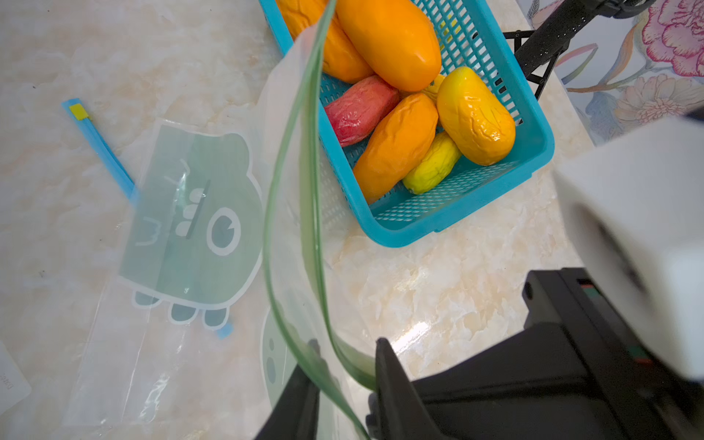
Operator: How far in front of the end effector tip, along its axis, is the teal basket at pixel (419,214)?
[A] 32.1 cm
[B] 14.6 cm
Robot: [B]
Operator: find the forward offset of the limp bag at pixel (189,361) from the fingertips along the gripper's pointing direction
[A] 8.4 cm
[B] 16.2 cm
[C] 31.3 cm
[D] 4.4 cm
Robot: [A]
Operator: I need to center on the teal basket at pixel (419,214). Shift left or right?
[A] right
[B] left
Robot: [A]
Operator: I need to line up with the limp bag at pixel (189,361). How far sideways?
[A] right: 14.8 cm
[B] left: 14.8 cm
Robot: [B]
